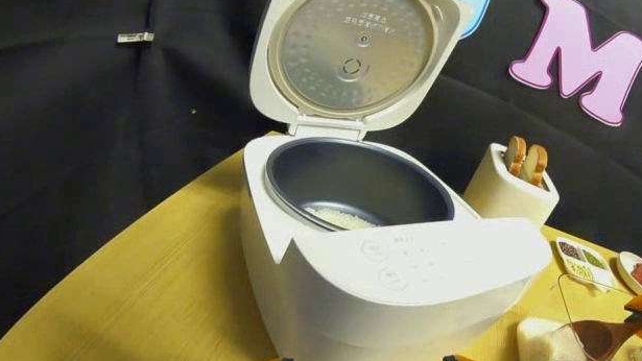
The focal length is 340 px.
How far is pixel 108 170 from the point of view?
0.762 m

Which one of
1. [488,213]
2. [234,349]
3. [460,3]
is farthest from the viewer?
[488,213]

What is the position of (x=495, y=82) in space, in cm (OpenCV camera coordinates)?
(38.6, -26.5, 65.9)

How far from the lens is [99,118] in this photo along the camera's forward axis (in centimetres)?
68.4

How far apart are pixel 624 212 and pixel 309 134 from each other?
0.925m

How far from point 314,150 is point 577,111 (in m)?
0.675

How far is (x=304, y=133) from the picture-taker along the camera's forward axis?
0.422 m

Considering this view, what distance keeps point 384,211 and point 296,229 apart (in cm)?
20.4

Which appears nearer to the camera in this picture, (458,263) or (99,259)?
(458,263)

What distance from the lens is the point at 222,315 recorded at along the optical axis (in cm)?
31.7

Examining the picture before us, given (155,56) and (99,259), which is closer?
(99,259)

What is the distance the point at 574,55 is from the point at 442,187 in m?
0.602

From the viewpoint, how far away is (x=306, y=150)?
394 mm

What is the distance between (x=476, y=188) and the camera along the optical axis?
0.565 metres

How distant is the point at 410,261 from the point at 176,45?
2.732 feet

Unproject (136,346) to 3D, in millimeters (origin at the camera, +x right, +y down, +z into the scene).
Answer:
(-188, 174, 251)

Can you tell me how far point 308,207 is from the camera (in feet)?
1.399

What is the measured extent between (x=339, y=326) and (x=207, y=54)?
0.791 metres

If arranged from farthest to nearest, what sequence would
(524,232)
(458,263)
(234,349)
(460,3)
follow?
(460,3) → (234,349) → (524,232) → (458,263)

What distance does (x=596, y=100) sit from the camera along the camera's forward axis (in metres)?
0.587

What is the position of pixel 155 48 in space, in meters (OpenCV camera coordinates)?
(-0.440, -0.396, 0.731)

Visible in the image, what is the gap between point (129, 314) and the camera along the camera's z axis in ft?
0.932

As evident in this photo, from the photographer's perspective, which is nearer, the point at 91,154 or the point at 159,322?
the point at 159,322
